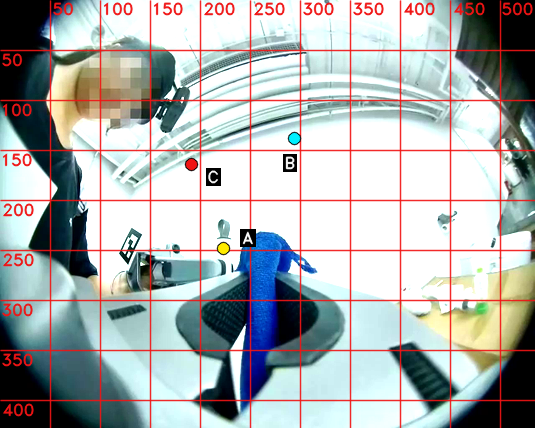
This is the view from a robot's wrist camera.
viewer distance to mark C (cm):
150.6
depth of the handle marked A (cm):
16.8
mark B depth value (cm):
123.5
